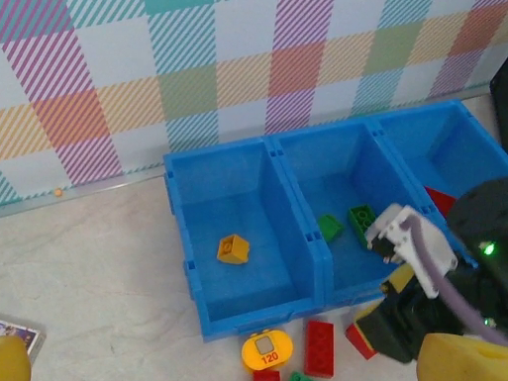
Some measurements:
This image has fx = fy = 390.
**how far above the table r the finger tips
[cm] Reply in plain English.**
The drop is 41.8cm.

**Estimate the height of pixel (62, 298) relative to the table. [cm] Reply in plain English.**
It's 0.0cm up.

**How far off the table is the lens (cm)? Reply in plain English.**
It's 51.5cm up.

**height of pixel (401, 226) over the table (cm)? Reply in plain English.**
Its height is 22.2cm.

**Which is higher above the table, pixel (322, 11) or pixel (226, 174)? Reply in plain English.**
Pixel (322, 11) is higher.

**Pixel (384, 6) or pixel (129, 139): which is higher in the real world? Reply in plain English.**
Pixel (384, 6) is higher.

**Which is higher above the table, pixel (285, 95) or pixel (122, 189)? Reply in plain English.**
Pixel (285, 95) is higher.

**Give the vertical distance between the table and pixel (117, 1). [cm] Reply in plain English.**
Its height is 27.6cm.

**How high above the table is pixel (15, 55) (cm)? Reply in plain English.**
It's 23.5cm up.

